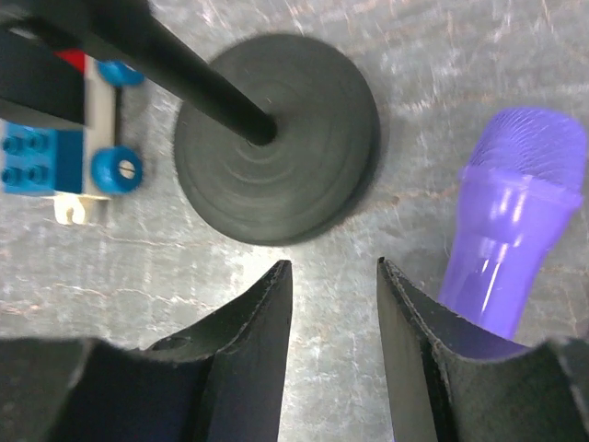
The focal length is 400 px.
distance left right from fingers to the purple microphone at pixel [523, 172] (m)? Positive means right.
0.069
How far should I advance the hand so its fingertips are level with the purple microphone (m)?
0.024
